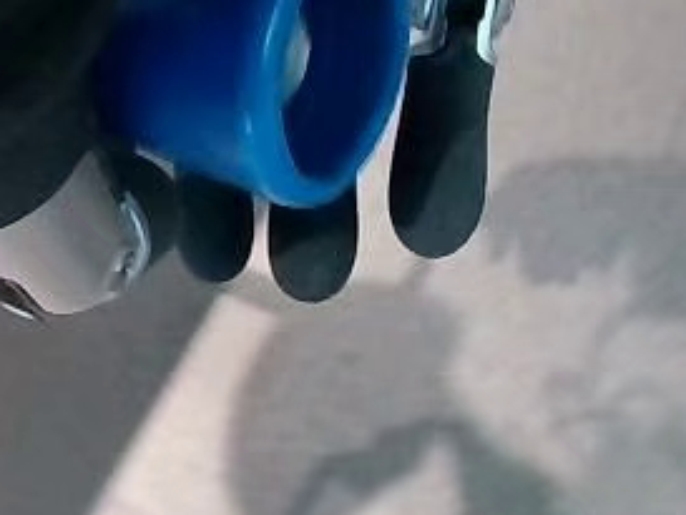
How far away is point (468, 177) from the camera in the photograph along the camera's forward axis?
143 millimetres

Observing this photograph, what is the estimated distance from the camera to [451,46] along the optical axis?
0.15 m

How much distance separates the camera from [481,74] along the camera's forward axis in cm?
14.8

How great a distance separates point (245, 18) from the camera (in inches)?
3.73

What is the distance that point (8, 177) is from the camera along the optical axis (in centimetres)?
7.4
